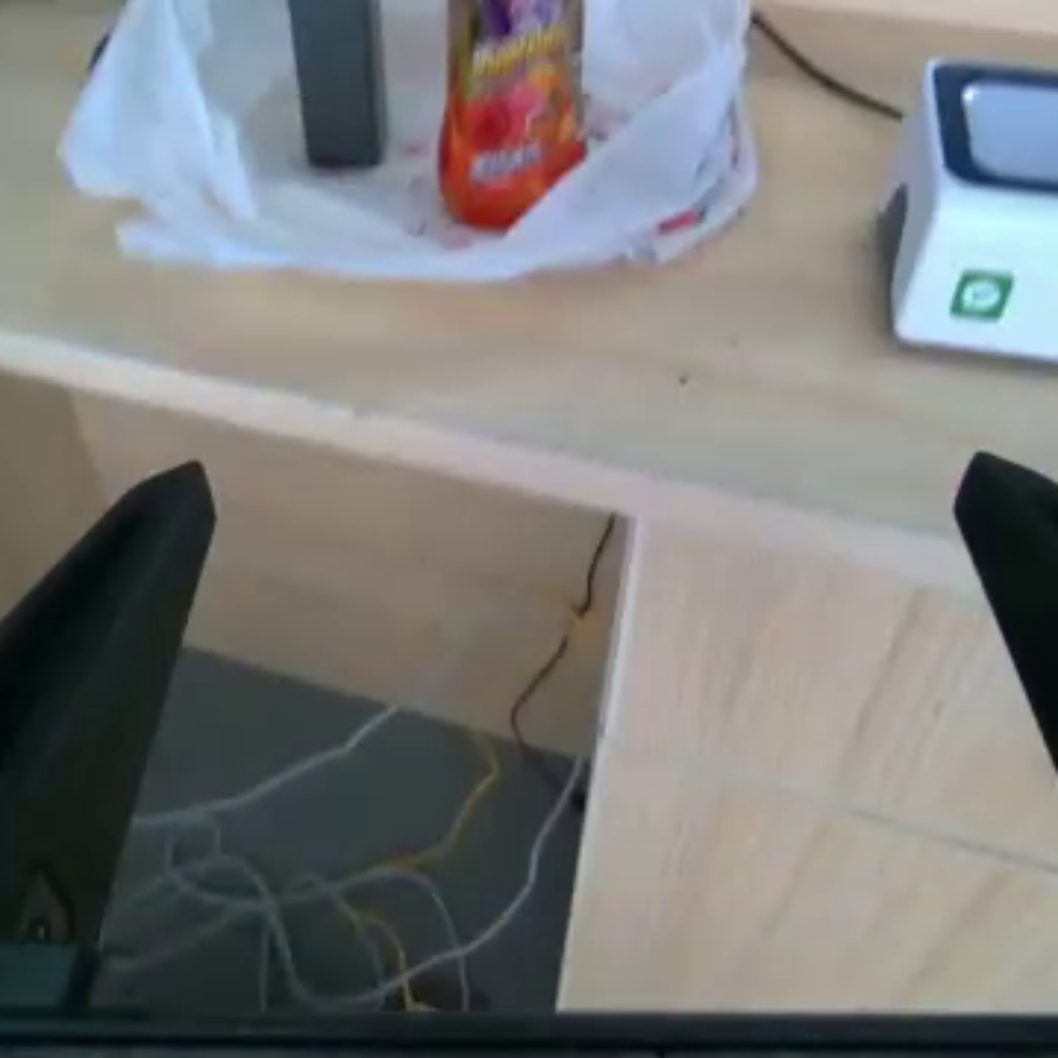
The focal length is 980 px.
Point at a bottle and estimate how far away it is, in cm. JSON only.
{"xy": [498, 177], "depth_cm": 40.3}
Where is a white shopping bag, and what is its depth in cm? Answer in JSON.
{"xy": [183, 142], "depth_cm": 35.9}
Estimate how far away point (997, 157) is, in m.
0.344
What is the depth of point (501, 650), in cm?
122.6
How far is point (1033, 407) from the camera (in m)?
0.336
